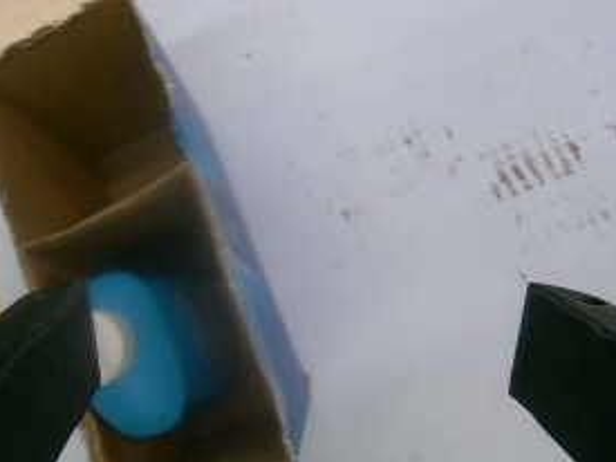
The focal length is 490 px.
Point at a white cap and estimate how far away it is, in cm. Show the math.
Pixel: (110, 330)
Edge pixels: (111, 315), (119, 375)
Apparent size = √((119 − 111)² + (375 − 315)²) = 61 px
Physical size ≈ 2.8 cm
Depth = focal length × physical size / apparent size = 490 × 2.8 / 61 = 22.5 cm
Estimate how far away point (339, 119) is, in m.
0.383
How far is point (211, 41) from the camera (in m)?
0.399
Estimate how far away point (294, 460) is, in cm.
22.1
